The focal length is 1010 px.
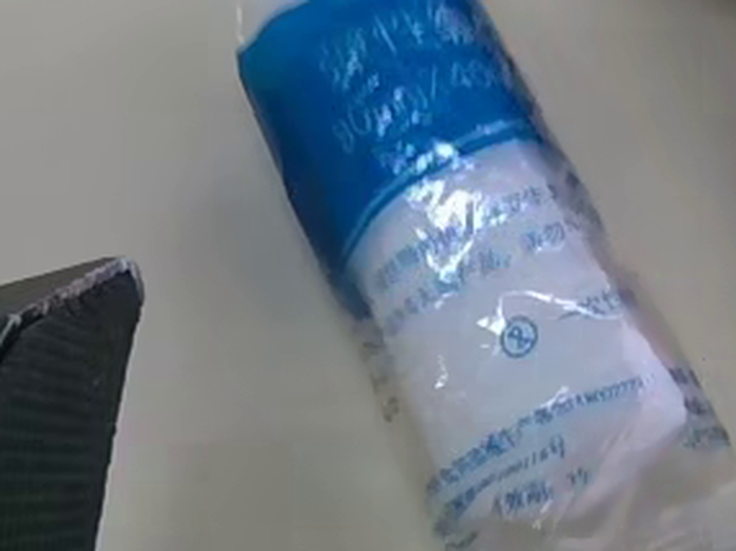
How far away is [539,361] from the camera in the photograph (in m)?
0.13

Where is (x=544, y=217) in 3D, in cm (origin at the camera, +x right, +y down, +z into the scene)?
(2.4, -0.8, 13.6)

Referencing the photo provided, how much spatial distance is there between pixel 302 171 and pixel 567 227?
39 mm

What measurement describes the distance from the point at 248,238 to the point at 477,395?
0.145 ft

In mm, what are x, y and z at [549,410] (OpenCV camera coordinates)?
(23, 17, 129)

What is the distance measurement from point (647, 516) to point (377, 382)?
4.1 centimetres

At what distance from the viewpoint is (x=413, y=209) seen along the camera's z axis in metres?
0.14

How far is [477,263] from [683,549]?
4.8cm

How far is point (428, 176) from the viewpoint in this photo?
0.450ft

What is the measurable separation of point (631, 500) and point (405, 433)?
32mm

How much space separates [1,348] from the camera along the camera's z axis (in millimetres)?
73

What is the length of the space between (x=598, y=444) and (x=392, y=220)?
0.04 m

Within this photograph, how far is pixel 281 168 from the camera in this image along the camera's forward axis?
15.3 cm

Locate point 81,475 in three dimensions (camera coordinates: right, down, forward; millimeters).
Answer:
(-25, 17, 87)

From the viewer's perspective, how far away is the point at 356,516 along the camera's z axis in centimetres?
13.4

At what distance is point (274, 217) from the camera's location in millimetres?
155

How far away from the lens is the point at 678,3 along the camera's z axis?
0.18 metres

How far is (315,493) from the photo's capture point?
134mm
